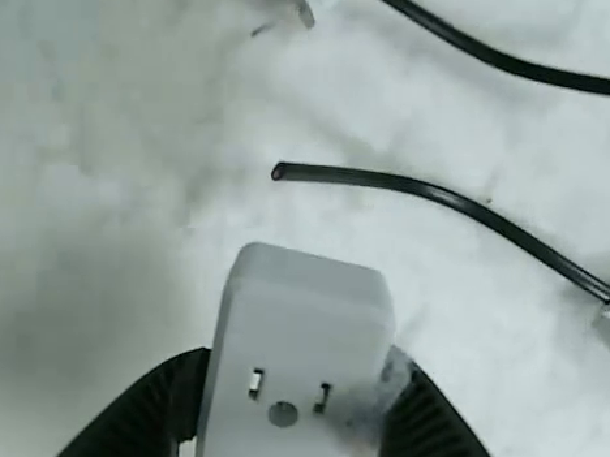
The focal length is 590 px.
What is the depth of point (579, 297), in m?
0.196
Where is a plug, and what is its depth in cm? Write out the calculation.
Position in the image: (305, 322)
Endpoints: (208, 373), (352, 405)
Size in pixels = √((352 − 208)² + (405 − 373)²) = 148 px
Physical size ≈ 2.9 cm
Distance = focal length × physical size / size in pixels = 590 × 2.9 / 148 = 11.6 cm
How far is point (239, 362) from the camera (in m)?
0.112
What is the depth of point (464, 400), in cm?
21.1
